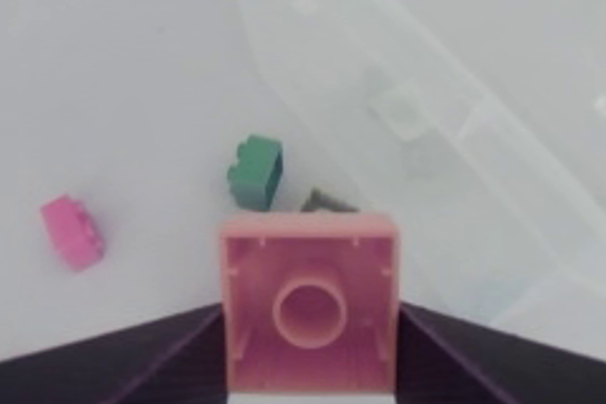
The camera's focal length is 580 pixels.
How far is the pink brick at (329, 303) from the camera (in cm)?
10.3
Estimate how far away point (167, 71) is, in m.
0.38
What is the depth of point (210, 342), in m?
0.09
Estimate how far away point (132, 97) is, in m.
0.37
